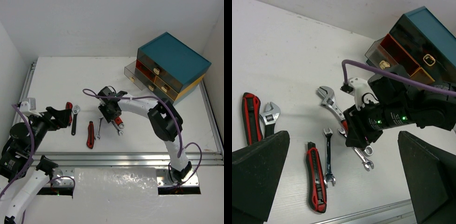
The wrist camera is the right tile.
Measured sideways from the fingers, the position of the dark-handled wrench at (270, 117) is 7 inches left.
Along the gripper's pointing direction, the dark-handled wrench at (270, 117) lies ahead of the fingertips by 7 inches.
